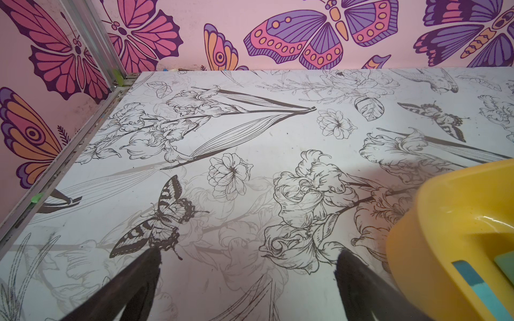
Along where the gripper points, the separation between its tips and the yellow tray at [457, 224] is 66 millimeters.
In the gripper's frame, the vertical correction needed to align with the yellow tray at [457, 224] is 45 millimeters down.
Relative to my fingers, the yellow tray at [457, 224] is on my right.
